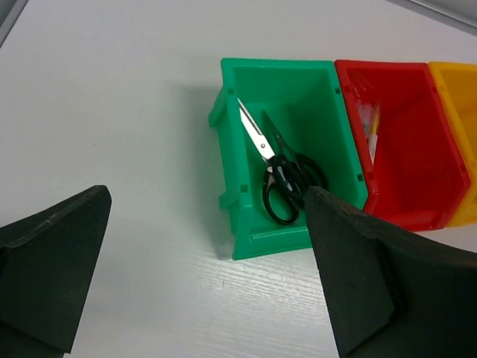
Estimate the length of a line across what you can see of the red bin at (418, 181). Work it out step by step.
Actual size: about 17.4 cm
Opposite edges: (391, 63), (423, 229)
Size in the image = sqrt((423 - 391)^2 + (229 - 63)^2) = 169 px
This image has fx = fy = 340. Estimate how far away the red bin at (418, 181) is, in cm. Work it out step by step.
Distance = focal length * actual size / size in the image = 340 * 17.4 / 169 = 35.0 cm
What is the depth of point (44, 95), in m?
0.331
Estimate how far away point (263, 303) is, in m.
0.314
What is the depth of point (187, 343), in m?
0.289
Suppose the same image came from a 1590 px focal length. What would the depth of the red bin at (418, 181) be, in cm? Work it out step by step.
Distance = focal length * actual size / size in the image = 1590 * 17.4 / 169 = 163.7 cm
